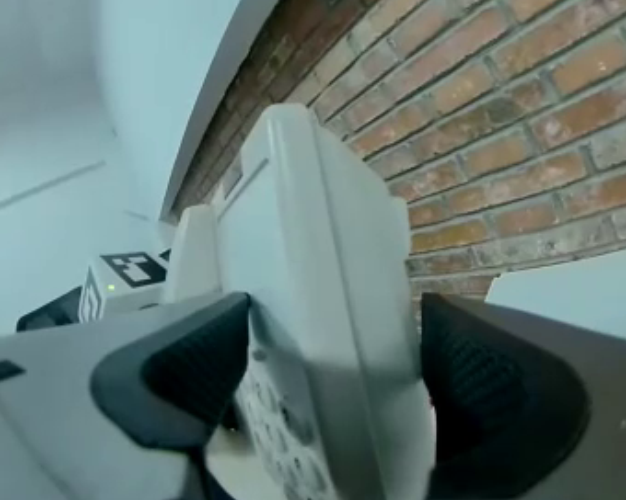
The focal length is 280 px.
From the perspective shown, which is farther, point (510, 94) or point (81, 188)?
point (81, 188)

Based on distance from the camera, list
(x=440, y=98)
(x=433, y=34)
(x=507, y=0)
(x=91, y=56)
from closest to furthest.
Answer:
(x=507, y=0) < (x=433, y=34) < (x=440, y=98) < (x=91, y=56)

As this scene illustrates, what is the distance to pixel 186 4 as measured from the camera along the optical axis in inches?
18.55

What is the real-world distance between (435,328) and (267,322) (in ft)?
0.175

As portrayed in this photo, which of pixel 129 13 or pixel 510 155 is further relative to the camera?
pixel 129 13

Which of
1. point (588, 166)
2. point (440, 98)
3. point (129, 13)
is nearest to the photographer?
point (588, 166)

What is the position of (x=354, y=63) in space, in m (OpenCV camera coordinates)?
(0.076, -0.344, 0.435)

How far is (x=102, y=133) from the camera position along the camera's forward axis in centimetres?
211.4

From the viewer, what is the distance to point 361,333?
0.267ft

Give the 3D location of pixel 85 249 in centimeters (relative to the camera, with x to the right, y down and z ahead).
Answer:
(-187.8, 10.6, 204.4)

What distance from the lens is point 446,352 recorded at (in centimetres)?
8.0

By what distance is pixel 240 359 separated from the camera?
99 mm

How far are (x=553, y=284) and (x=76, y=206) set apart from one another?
9.554 ft

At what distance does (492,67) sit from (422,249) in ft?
1.264

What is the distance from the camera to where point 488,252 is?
0.469 metres

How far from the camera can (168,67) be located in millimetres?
704

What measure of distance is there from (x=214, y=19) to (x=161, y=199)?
1495mm

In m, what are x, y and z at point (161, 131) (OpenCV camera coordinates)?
(-0.662, -0.468, 1.040)

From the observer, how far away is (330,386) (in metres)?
0.077

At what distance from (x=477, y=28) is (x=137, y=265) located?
0.501 meters

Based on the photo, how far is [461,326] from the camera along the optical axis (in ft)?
0.240

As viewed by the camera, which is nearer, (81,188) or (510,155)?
(510,155)

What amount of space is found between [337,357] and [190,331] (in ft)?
0.126
